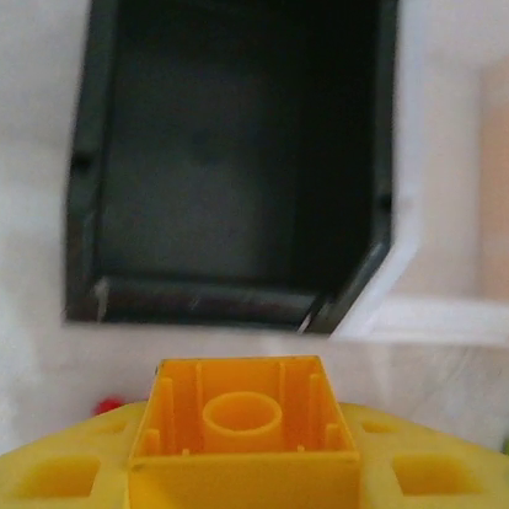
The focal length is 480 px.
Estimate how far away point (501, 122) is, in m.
0.283
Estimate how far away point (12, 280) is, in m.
0.218
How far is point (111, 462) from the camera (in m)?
0.066
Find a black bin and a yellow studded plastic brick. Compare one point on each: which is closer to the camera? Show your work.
Black bin: at (229, 193), depth ≈ 24.9 cm
Yellow studded plastic brick: at (341, 482), depth ≈ 6.2 cm
Comparison: 6.2 < 24.9
Answer: yellow studded plastic brick
